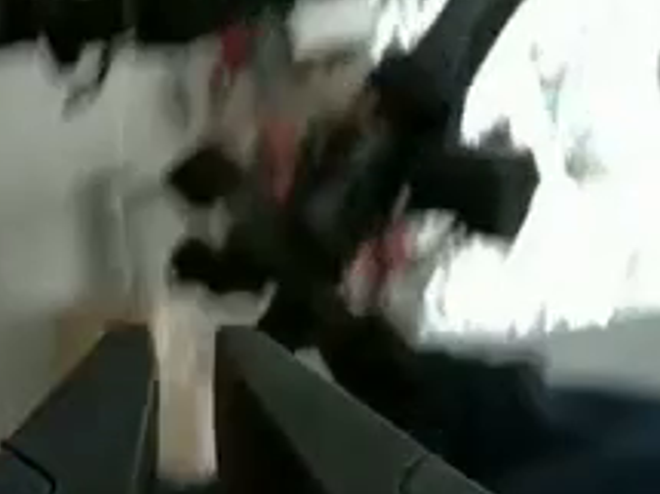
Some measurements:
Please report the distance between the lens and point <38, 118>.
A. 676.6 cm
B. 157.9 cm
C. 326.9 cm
C
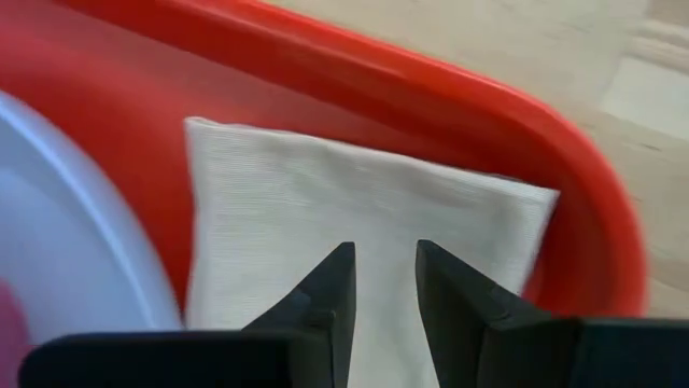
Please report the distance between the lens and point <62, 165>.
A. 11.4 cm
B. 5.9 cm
A
